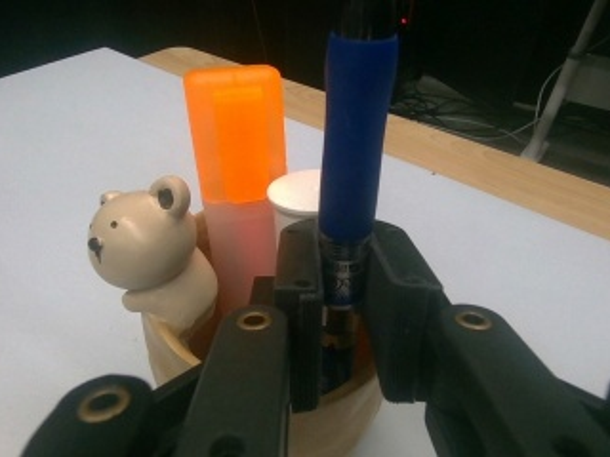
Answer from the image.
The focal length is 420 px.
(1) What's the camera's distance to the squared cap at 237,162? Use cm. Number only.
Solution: 11.2
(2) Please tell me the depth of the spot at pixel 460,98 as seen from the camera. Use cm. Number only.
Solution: 176.7
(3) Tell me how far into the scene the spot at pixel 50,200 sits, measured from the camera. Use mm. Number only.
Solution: 260
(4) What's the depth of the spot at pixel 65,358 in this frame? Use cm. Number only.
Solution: 17.9
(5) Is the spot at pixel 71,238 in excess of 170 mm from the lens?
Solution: Yes.
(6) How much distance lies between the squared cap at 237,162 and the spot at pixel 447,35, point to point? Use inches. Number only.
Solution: 73.1
